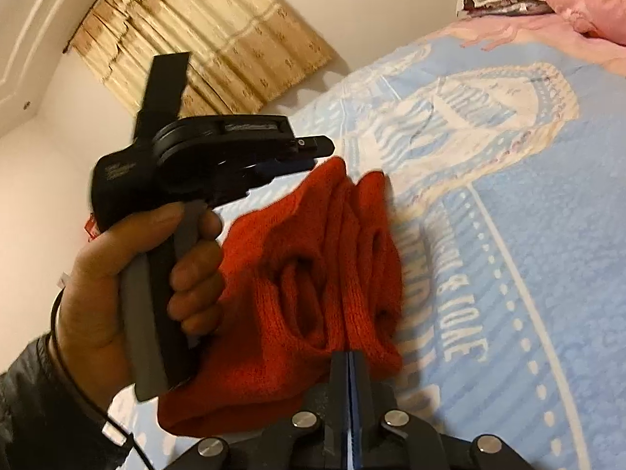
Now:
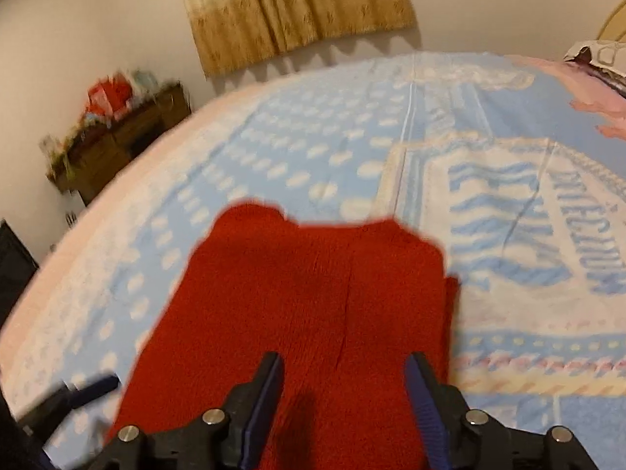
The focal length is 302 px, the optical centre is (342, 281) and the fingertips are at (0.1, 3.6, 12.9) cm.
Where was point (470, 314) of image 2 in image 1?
[398, 184]
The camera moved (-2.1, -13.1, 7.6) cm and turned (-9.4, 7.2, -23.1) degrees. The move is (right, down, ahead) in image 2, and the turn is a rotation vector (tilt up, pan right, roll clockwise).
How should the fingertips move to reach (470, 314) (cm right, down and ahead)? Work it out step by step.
Match in image 1: (398, 184)
Lens distortion: small
Corrected for the turn = (398, 184) rotated by (9.4, -7.2, 23.1) degrees = (407, 154)
Parallax in y = 154 - 314 = -160 px
Pixels from centre = 154 - 281 = -127 px
Depth = (focal length * move down - pixels from centre * move ahead) / parallax = (302 * (-13.1) - (-127) * 7.6) / (-160) = (-3956.2 - (-965.2)) / (-160) = -2991 / (-160) = 18.7 cm
Right of the camera ≈ 8.6 cm
Down from the camera ≈ 2.2 cm
Offset = (right, down, depth) - fingertips = (8.6, 2.2, 18.7) - (0.1, 3.6, 12.9) = (8.5, -1.4, 5.8) cm
Is that point where the fingertips would close? no
